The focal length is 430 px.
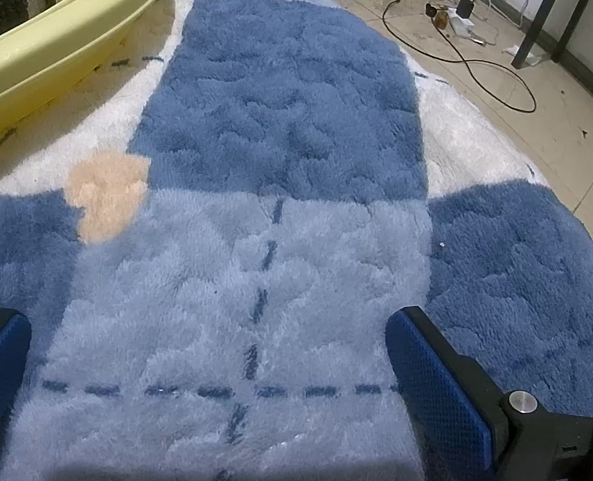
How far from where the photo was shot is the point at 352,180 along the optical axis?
125 millimetres

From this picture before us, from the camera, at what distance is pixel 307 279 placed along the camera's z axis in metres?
0.106

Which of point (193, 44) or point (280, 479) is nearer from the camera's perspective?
point (280, 479)

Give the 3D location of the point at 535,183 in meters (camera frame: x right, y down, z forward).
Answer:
(0.086, -0.018, 0.136)

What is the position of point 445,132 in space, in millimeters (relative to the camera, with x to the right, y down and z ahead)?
(54, -37, 145)

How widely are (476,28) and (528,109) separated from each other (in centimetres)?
43.6

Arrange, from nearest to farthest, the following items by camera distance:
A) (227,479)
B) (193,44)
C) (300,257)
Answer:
(227,479), (300,257), (193,44)

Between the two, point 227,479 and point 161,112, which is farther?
point 161,112

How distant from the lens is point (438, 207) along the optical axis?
4.92 inches

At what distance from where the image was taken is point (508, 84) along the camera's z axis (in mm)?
1225

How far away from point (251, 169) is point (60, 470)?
9.2cm

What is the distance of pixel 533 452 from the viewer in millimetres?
58

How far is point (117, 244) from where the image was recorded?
102 mm

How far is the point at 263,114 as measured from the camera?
0.135 m

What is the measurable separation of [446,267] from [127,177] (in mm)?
93

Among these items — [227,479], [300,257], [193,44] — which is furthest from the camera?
[193,44]

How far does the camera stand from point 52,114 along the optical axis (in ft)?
0.401

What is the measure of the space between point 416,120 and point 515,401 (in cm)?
10.4

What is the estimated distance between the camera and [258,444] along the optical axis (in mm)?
83

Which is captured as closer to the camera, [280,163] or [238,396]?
[238,396]

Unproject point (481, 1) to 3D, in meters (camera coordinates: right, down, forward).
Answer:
(0.865, -1.006, 1.569)

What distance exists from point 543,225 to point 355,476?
0.096 meters

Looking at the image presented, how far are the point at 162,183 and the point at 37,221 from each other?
37 mm
